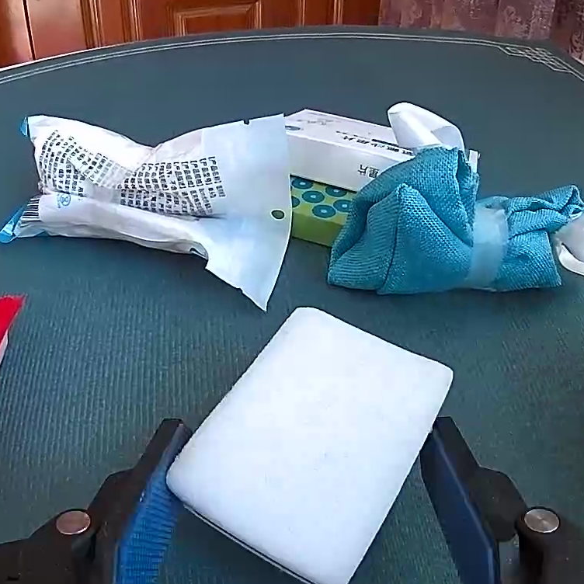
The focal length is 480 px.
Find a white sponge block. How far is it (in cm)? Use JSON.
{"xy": [300, 462], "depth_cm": 9.7}
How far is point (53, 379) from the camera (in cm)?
15.4
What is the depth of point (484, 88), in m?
0.36
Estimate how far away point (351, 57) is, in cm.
38.1
